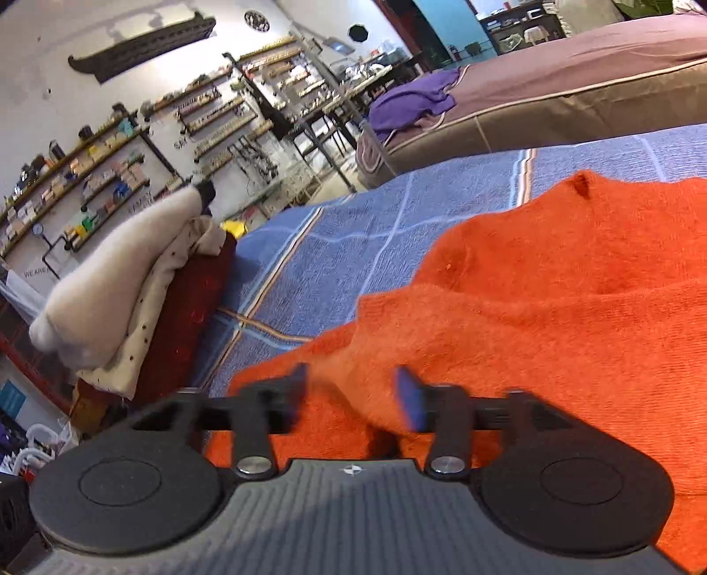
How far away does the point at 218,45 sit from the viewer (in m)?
2.81

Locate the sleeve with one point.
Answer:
[508, 319]

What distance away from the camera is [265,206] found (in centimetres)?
279.0

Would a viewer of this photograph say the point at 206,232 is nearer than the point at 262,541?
No

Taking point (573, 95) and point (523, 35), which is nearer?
point (573, 95)

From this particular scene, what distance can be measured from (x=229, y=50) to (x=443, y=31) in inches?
111.27

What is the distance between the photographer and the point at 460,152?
0.71 meters

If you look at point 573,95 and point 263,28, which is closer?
point 573,95

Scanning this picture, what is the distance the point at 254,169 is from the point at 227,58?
152.4 cm

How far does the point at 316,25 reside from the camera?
3770 mm

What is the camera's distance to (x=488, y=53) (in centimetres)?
323.9

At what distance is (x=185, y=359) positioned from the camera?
0.34 m

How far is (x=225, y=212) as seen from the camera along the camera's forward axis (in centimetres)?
287.8

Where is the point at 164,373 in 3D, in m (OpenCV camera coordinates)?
(-0.216, 0.094, 0.319)

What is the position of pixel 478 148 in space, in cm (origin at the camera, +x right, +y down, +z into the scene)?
(28.7, -33.0, 68.1)

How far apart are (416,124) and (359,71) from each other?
2.72 meters

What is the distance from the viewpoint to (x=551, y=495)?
0.04m

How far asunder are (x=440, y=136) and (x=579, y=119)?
1.122 ft
